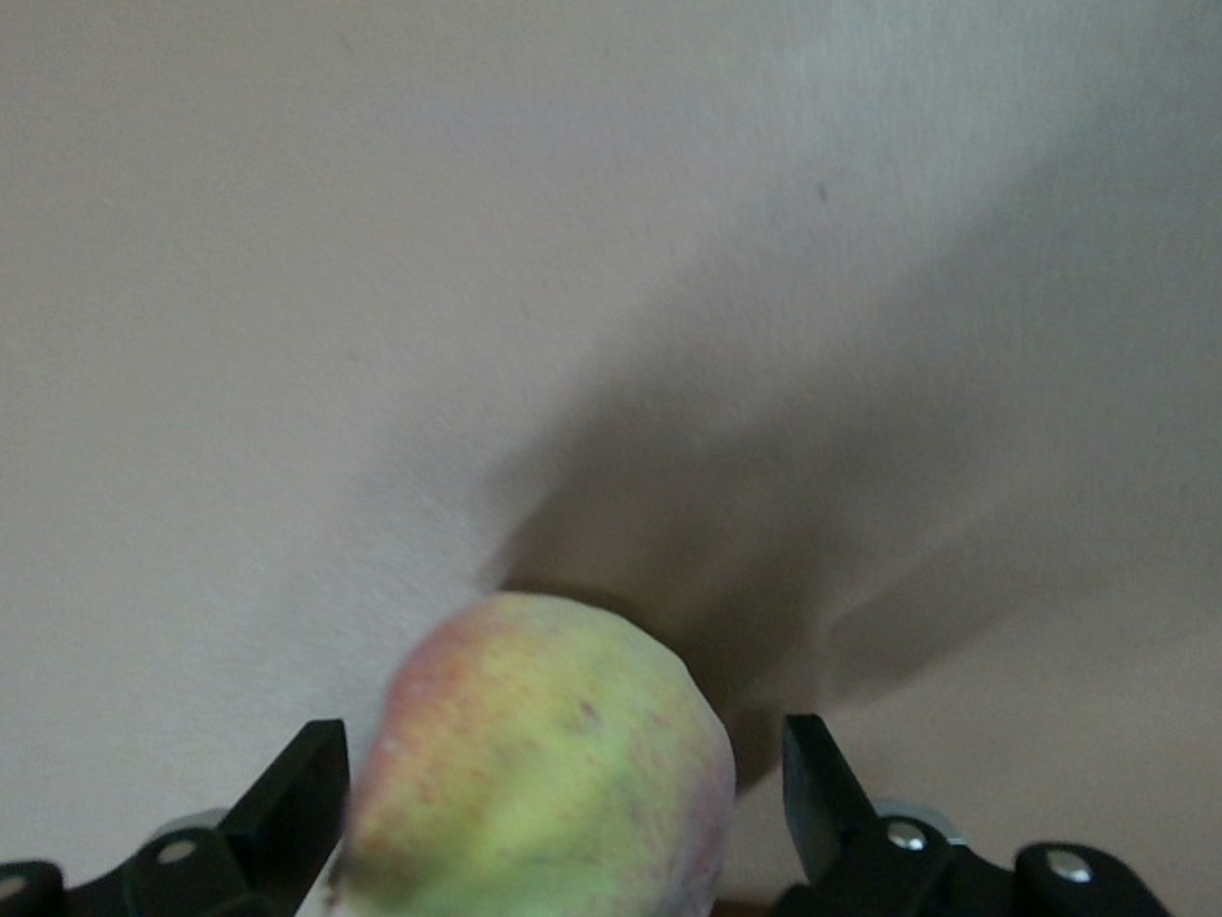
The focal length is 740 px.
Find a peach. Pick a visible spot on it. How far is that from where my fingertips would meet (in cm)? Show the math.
Where the fingertips would meet: at (566, 730), depth ≈ 16.4 cm
Peach: at (548, 768), depth ≈ 12.5 cm
Ahead = object depth - fingertip depth = 12.5 - 16.4 = -3.9 cm
Right of the fingertips ≈ 0.0 cm
Down from the fingertips ≈ -0.8 cm
Straight-line distance = sqrt(ahead^2 + right^2 + down^2) = sqrt((-3.9)^2 + 0.0^2 + (-0.8)^2) = 4.0 cm
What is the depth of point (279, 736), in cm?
20.3
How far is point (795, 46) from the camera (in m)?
0.140
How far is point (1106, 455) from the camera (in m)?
0.145
